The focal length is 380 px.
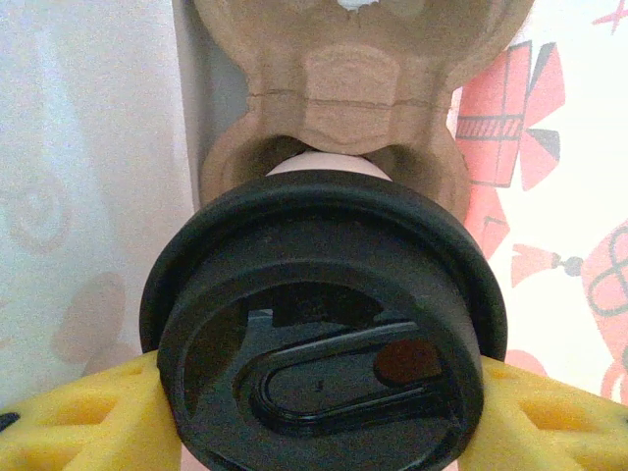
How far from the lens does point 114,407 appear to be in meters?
0.067

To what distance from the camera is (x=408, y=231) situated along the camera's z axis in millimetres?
78

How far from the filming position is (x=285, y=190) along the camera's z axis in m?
0.074

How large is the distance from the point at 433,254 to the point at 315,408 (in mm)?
42

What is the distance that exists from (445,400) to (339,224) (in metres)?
0.041

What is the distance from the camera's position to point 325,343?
0.073m

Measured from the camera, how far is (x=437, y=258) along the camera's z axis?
0.262ft

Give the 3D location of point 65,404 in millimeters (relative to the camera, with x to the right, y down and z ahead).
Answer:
(-46, 31, 70)

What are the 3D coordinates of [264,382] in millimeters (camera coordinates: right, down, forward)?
(-10, 30, 79)

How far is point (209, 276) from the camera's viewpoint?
0.070 metres

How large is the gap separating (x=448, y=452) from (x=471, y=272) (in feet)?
0.125

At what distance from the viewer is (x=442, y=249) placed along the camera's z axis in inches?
3.14

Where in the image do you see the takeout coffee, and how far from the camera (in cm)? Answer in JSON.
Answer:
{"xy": [324, 324], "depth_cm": 7.3}

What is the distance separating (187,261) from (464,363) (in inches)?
2.32

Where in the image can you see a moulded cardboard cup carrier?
(343,88)

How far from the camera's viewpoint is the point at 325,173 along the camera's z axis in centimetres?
7.9
